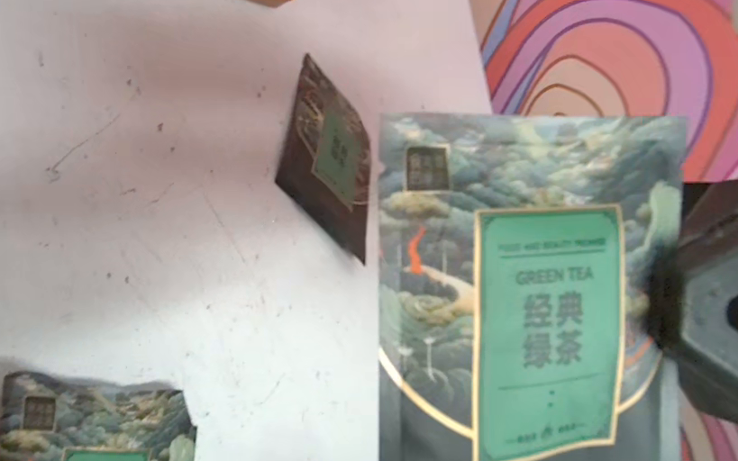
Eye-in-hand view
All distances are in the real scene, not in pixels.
The point at 503,167 lies at a distance from the point at 112,14 of about 6.3 in.
In this image, the depth of the point at 186,111 is roughly 9.4 in.
The distance from the camera to the point at 112,14 is 8.3 in.
From the lens, the point at 633,84 is about 27.4 in away.
In camera coordinates, the point at 439,70 has a depth of 21.6 in.
The distance from the camera to the point at 278,45 is 12.4 in.
The estimated depth of the point at 503,167 from the camera is 5.1 in.
